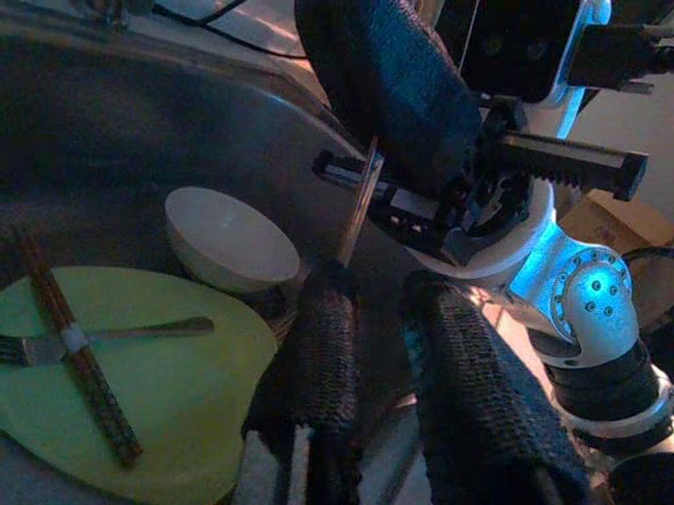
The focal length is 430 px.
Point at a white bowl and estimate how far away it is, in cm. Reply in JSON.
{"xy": [223, 241], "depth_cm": 45.2}
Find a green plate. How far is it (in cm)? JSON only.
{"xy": [183, 389], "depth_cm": 32.2}
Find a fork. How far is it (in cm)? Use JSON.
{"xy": [45, 349], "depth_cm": 29.2}
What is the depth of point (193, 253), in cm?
37.6
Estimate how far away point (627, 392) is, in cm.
24.7
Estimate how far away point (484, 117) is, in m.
0.13
